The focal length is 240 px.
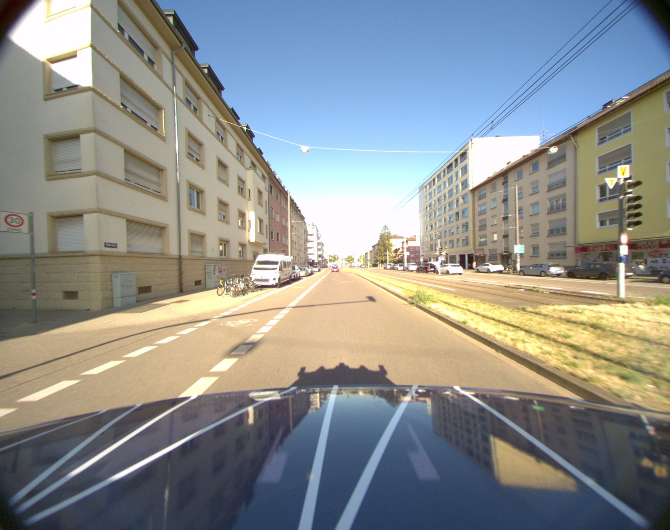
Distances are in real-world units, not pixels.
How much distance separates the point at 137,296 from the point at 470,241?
1944 inches

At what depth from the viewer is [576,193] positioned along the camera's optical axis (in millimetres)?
25414

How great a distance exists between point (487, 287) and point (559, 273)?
15779 mm

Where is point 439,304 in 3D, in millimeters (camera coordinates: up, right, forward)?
(-1431, 4015, 9165)

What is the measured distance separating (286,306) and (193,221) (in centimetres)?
960

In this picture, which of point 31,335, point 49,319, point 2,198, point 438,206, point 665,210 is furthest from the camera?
point 438,206

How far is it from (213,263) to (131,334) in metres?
11.3

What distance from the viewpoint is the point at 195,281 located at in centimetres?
1477

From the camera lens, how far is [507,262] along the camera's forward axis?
37148mm

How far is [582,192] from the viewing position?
2485 centimetres

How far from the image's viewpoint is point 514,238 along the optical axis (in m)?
34.6

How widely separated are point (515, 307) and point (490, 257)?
125 ft

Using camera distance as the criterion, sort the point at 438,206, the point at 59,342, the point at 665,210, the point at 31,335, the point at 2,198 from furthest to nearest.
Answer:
the point at 438,206
the point at 665,210
the point at 2,198
the point at 31,335
the point at 59,342

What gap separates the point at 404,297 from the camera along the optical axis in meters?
10.4

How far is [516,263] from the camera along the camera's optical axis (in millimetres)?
34303

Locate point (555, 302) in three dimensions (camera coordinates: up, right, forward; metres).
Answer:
(-1.35, 8.54, 9.18)

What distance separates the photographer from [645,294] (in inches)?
477

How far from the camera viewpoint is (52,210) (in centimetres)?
919

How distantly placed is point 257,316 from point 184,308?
3.97 m

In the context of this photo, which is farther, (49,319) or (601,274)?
(601,274)

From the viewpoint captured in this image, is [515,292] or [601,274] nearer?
[515,292]

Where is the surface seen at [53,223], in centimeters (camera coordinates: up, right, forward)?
(173, -1119, 930)

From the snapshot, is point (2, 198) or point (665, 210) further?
point (665, 210)
